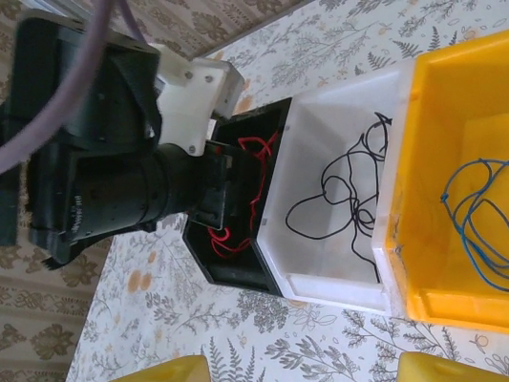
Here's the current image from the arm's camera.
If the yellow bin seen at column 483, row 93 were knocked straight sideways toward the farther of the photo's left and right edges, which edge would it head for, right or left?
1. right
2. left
2

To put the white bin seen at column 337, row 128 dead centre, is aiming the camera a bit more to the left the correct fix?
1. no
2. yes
1

